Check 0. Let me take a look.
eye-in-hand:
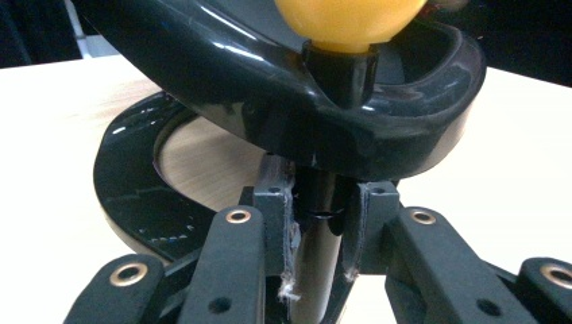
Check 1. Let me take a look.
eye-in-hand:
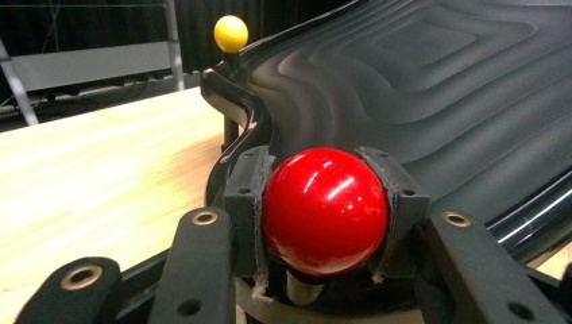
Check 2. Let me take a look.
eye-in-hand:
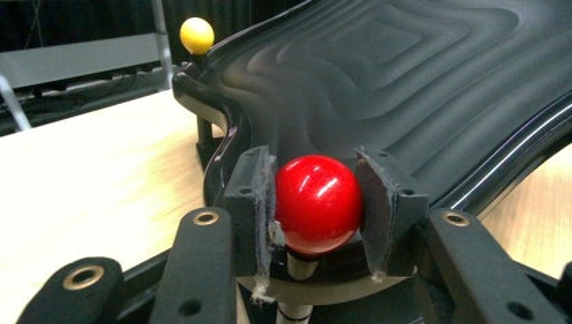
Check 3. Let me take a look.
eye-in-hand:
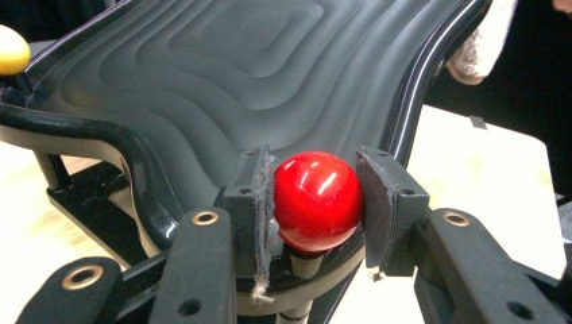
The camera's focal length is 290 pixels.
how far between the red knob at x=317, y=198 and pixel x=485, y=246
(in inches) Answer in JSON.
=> {"value_in": 1.7}
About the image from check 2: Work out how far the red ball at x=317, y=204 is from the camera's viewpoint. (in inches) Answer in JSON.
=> {"value_in": 3.5}
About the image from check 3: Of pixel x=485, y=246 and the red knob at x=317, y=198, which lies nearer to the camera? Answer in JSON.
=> {"value": "pixel x=485, y=246"}
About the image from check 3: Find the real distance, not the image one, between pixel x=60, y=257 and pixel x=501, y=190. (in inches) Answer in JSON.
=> {"value_in": 17.8}
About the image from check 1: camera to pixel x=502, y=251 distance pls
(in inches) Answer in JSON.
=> {"value_in": 2.4}
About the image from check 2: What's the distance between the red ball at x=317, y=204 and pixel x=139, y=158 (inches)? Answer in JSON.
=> {"value_in": 12.1}
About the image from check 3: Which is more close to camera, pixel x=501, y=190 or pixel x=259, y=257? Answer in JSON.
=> {"value": "pixel x=259, y=257"}
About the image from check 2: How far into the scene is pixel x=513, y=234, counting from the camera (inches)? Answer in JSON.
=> {"value_in": 11.1}
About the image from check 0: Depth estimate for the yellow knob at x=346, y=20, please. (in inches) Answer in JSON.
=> {"value_in": 2.0}
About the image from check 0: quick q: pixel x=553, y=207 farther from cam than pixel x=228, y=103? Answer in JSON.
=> {"value": true}
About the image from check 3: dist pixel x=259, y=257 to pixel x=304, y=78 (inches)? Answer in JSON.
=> {"value_in": 6.3}
